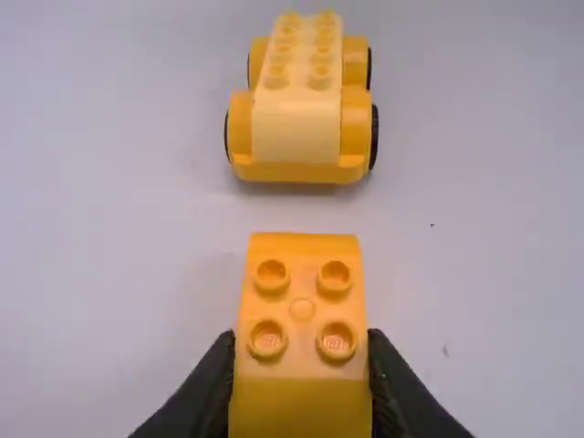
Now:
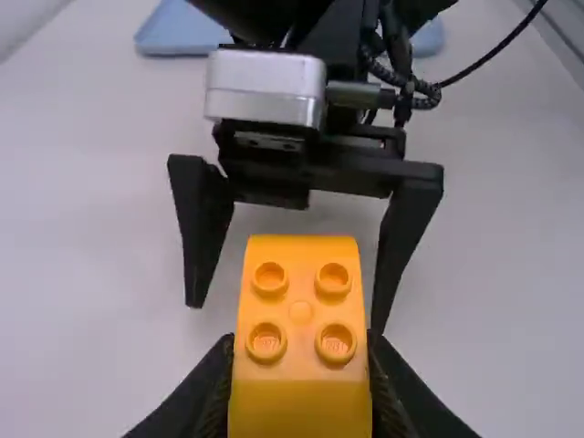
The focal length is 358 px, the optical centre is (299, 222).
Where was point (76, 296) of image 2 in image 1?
[64, 88]
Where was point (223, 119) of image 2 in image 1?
moved
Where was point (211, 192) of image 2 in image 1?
moved
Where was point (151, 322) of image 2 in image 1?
[147, 103]
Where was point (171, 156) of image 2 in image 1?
moved
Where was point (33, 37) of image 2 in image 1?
out of view
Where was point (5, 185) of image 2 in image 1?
out of view
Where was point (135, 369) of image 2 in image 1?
[127, 136]
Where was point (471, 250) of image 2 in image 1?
[508, 44]
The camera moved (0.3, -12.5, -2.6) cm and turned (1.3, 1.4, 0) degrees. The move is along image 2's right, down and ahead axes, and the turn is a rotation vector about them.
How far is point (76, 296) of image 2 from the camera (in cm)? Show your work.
Match in image 1: (64, 88)
Lens distortion: small
Corrected for the turn = (64, 88) rotated by (-1.3, -1.4, 0) degrees = (53, 95)
Shift in y = 95 − 296 = -201 px
Pixels from centre = 95 − 222 = -127 px
Depth = (focal length × move down − pixels from centre × move ahead) / shift = (358 × (-12.5) − (-127) × (-2.6)) / (-201) = (-4475 − 330.2) / (-201) = -4805.2 / (-201) = 23.9 cm
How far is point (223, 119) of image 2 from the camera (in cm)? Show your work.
Match in image 1: it moved, so can't triangulate
Depth ≈ 12.6 cm
